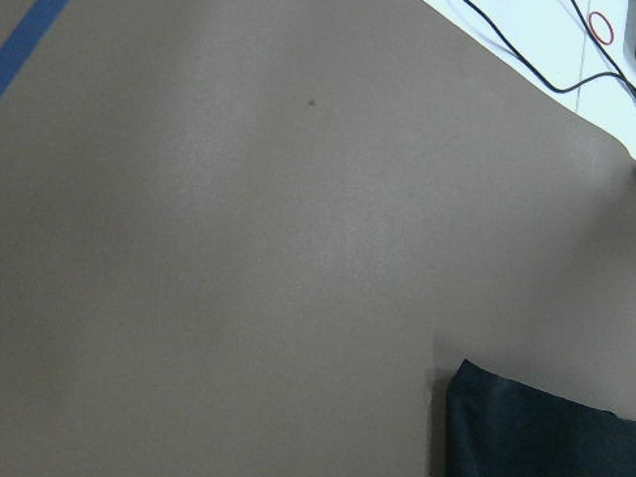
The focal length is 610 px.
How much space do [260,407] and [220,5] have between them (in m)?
0.193

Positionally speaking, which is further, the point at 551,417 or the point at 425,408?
the point at 551,417

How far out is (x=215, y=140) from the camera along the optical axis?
0.279 meters

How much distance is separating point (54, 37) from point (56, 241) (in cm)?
8.9

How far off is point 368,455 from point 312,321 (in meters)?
0.065

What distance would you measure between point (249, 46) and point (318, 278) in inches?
4.74

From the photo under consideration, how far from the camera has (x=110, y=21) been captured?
27.2cm

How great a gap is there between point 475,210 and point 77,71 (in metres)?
0.216

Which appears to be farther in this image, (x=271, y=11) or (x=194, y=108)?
(x=271, y=11)

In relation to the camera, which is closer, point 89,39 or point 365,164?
point 89,39

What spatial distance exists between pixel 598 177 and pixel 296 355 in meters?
0.267

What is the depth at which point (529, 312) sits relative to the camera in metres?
0.342

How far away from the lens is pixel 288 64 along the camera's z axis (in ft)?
1.025

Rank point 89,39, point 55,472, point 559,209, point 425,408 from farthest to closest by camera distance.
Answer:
1. point 559,209
2. point 425,408
3. point 89,39
4. point 55,472

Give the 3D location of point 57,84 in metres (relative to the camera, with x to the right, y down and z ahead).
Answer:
(-0.105, -0.063, 0.252)

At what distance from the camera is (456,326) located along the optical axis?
31.3cm

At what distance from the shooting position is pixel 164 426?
0.230 metres

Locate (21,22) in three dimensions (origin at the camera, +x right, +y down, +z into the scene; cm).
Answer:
(-12.0, -8.7, 25.3)

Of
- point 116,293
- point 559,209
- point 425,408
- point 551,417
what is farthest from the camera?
point 559,209

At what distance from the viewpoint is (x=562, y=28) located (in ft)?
2.095

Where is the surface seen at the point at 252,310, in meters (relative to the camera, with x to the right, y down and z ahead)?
(-0.028, 0.031, 0.262)

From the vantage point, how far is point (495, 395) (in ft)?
1.013

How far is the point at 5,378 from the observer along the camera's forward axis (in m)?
0.211
